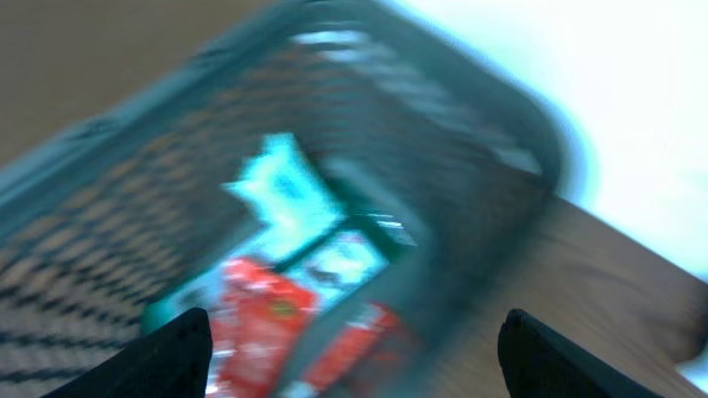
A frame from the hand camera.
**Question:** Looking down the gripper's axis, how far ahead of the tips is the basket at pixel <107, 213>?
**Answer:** 21.8 centimeters

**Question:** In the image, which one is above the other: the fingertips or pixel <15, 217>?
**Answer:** pixel <15, 217>

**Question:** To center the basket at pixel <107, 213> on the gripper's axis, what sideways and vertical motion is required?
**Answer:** 21.1 centimeters to the left; 8.8 centimeters down

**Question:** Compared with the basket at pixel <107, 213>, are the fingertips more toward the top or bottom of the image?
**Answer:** bottom

